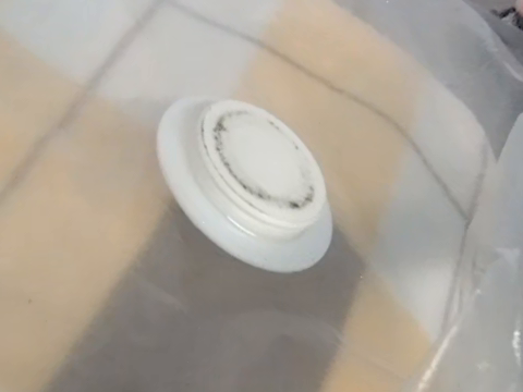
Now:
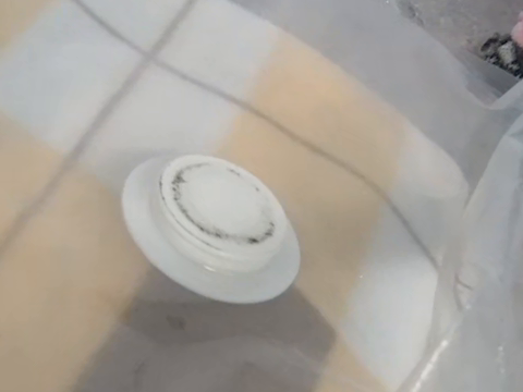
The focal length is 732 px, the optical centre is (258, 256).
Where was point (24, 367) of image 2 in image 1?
[52, 282]
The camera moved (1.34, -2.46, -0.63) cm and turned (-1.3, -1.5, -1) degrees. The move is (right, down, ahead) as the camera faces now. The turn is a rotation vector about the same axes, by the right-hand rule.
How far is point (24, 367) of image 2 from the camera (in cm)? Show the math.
Match in image 1: (52, 282)
Lens distortion: small, but non-square pixels can throw off triangulation
Estimated depth ≈ 18.0 cm
